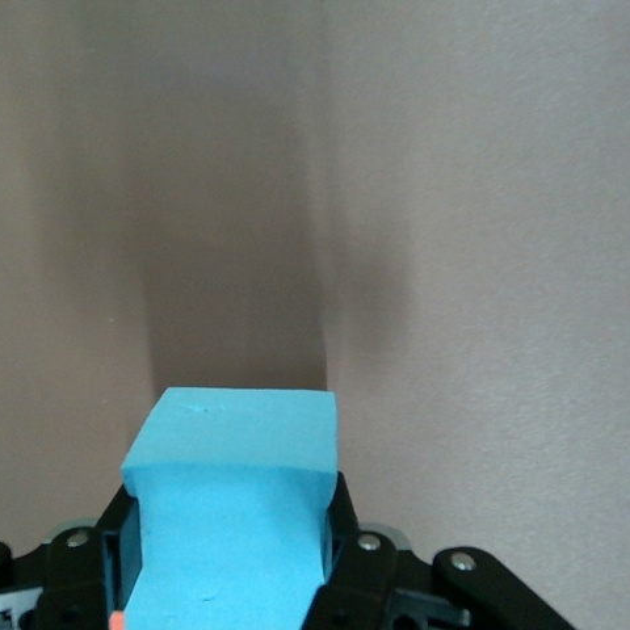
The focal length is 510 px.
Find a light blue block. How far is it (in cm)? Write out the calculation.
Position in the image: (234, 504)
Endpoints: (138, 509), (328, 509)
Size in the image = 328 - 138 = 190 px
Real size ≈ 5.1 cm
Depth = focal length * real size / size in the image = 510 * 5.1 / 190 = 13.7 cm
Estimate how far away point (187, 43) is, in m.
0.185
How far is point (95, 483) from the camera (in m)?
0.235
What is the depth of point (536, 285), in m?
0.173
